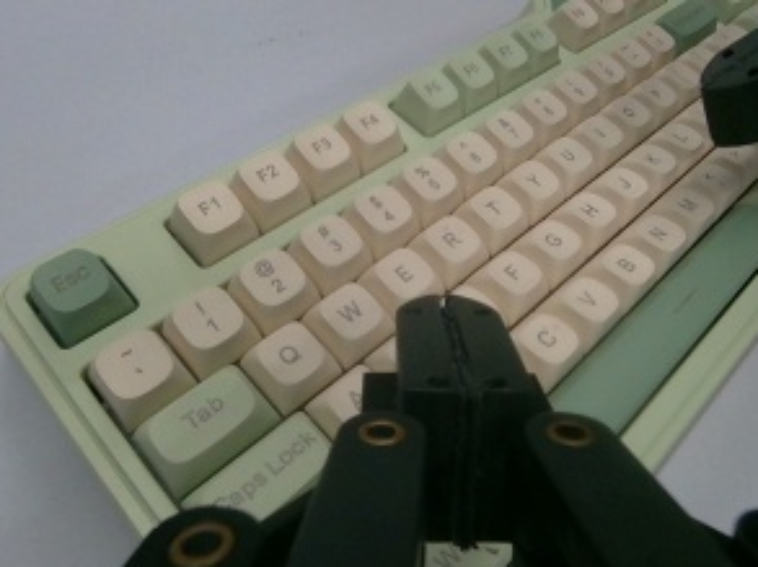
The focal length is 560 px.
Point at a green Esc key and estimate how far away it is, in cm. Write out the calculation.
Position in the image: (78, 296)
Endpoints: (54, 256), (99, 329)
Apparent size = √((99 - 54)² + (329 - 256)²) = 86 px
Actual size ≈ 2.0 cm
Distance = focal length × actual size / apparent size = 560 × 2.0 / 86 = 13.0 cm
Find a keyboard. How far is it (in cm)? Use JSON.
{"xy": [521, 185], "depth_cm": 17.2}
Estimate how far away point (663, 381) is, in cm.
14.7
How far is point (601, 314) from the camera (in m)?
0.148
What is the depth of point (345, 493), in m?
0.058
